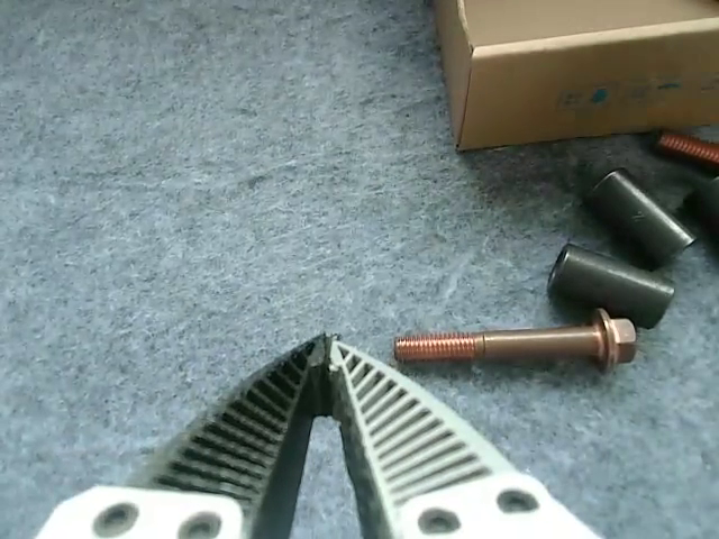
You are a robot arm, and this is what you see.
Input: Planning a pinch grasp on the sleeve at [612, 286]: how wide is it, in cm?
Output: 1.7 cm
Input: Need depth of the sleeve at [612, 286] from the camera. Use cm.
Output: 16.1 cm
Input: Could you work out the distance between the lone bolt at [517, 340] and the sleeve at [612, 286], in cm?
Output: 3.4 cm
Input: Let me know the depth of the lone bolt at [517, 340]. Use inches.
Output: 6.4 in
